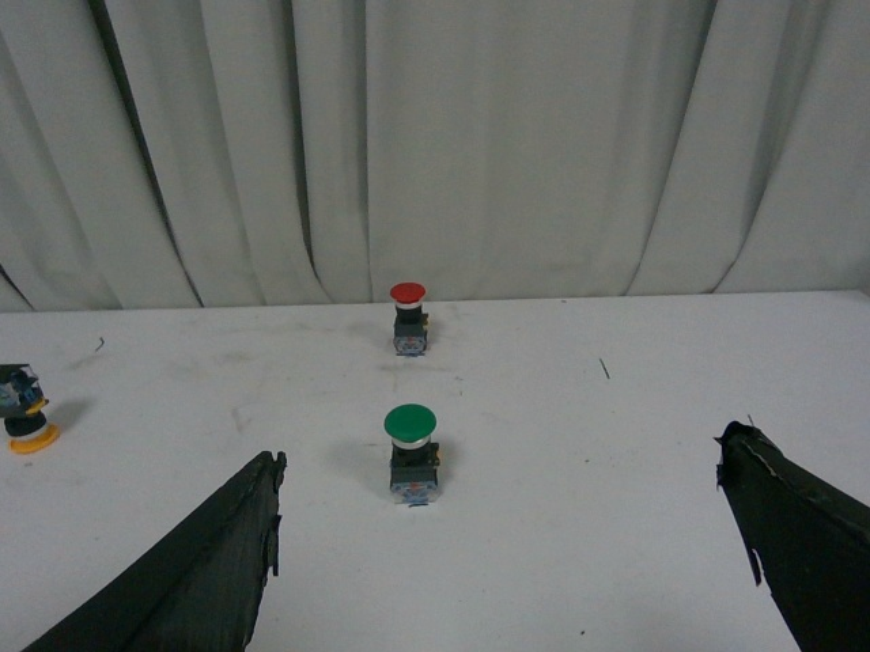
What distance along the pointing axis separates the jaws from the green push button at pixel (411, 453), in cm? 22.1 centimetres
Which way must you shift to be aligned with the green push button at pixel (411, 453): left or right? left
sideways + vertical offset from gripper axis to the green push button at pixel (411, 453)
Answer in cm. left by 2.7 centimetres / down by 20.3 centimetres
